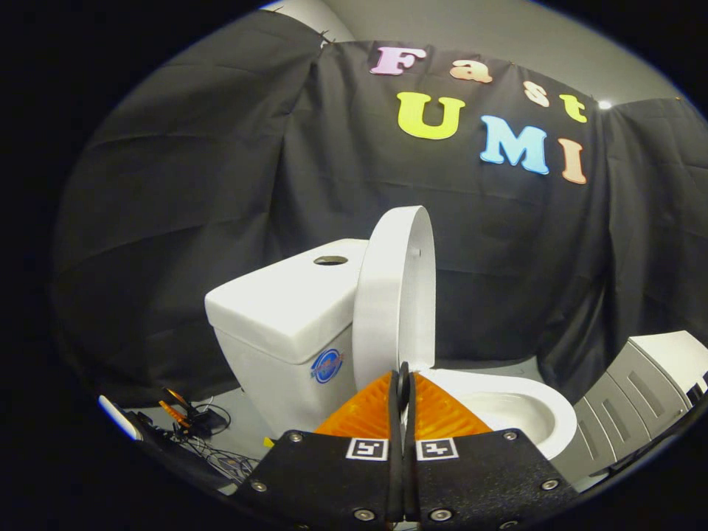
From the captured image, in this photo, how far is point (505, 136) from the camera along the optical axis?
2.653 ft

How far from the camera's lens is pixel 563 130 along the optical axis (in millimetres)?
710

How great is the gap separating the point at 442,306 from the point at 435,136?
2.915 ft

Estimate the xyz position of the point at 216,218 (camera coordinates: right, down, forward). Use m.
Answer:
(-0.542, -0.205, 0.811)

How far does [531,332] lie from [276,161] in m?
1.567

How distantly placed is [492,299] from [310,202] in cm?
94.9

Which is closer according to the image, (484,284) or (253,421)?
(253,421)

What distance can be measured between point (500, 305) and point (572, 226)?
1.934ft

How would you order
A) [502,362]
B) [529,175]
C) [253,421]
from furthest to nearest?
1. [502,362]
2. [529,175]
3. [253,421]

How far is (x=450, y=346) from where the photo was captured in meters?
1.063

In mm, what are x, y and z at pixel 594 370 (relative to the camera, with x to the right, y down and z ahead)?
(1011, 537, 552)

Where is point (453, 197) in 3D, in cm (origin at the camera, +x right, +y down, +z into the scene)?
(40.2, -33.3, 90.8)

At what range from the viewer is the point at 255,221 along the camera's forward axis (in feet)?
3.200

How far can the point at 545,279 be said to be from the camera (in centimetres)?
86.3

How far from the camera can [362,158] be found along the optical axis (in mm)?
967

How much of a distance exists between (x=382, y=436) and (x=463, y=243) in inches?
38.71

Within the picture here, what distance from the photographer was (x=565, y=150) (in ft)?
2.379

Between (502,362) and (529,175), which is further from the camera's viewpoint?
(502,362)

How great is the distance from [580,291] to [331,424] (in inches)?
51.18

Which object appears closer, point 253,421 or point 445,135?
point 253,421

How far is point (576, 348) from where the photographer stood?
0.709 meters

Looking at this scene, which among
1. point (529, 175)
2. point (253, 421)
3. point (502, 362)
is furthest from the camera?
point (502, 362)

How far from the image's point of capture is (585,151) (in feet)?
2.246
